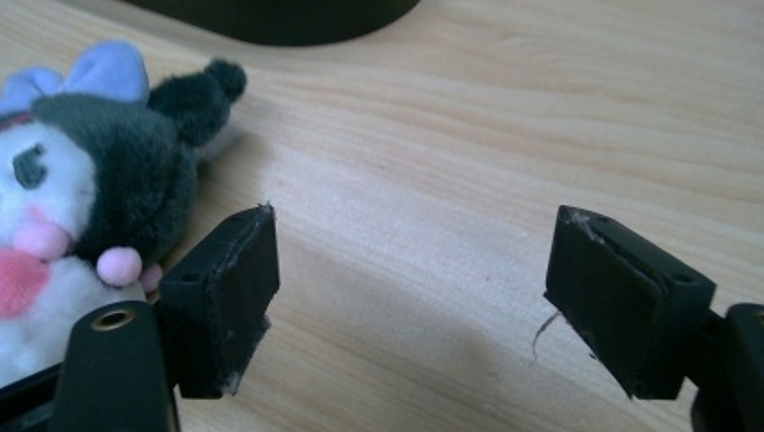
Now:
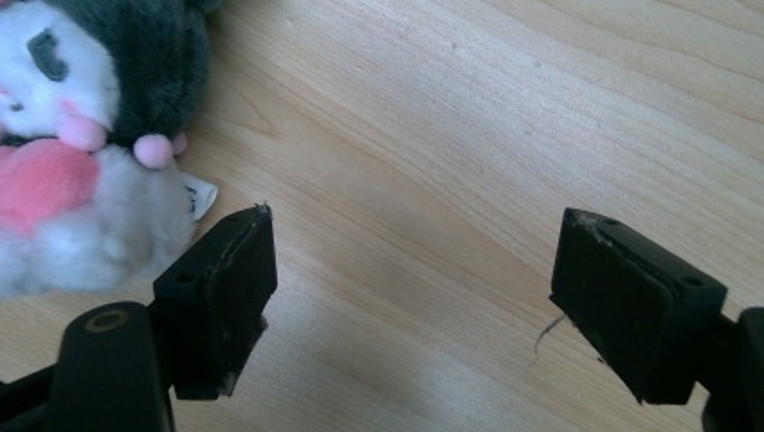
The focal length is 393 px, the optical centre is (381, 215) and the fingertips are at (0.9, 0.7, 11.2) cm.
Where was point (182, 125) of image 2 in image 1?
[158, 247]
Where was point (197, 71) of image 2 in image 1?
[181, 189]
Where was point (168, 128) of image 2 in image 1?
[141, 245]
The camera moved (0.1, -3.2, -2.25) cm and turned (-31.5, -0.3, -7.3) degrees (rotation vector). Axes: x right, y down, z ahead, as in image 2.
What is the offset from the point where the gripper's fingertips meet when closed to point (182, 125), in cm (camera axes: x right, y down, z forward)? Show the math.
Same point in image 1: (158, 247)
Lens distortion: small
Without the rotation = (158, 247) rotated by (31.5, 0.3, 7.3) degrees = (142, -18)
Parallax in y = -18 - 125 = -143 px
Pixels from centre = -18 - 215 = -233 px
Depth = (focal length * move down - pixels from centre * move ahead) / parallax = (393 * (-3.2) - (-233) * (-2.25)) / (-143) = (-1257.6 - 524.25) / (-143) = -1781.85 / (-143) = 12.5 cm
Right of the camera = (x - centre x) * depth / focal length = (182 - 381) * 12.5 / 393 = -6.3 cm
Down from the camera = (y - centre y) * depth / focal length = (125 - 215) * 12.5 / 393 = -2.9 cm
Offset = (right, down, depth) - fingertips = (-6.3, -2.9, 12.5) - (0.9, 0.7, 11.2) = (-7.2, -3.6, 1.3) cm
Between the fingers? no
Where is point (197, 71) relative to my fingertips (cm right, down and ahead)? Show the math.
Same point in image 1: (181, 189)
Lens distortion: small
Without the rotation = (181, 189) rotated by (31.5, 0.3, 7.3) degrees = (157, -97)
Parallax in y = -97 - 71 = -168 px
Pixels from centre = -97 - 215 = -312 px
Depth = (focal length * move down - pixels from centre * move ahead) / parallax = (393 * (-3.2) - (-312) * (-2.25)) / (-168) = (-1257.6 - 702) / (-168) = -1959.6 / (-168) = 11.7 cm
Right of the camera = (x - centre x) * depth / focal length = (197 - 381) * 11.7 / 393 = -5.5 cm
Down from the camera = (y - centre y) * depth / focal length = (71 - 215) * 11.7 / 393 = -4.3 cm
Offset = (right, down, depth) - fingertips = (-5.5, -4.3, 11.7) - (0.9, 0.7, 11.2) = (-6.4, -5.0, 0.5) cm
Between the fingers? no
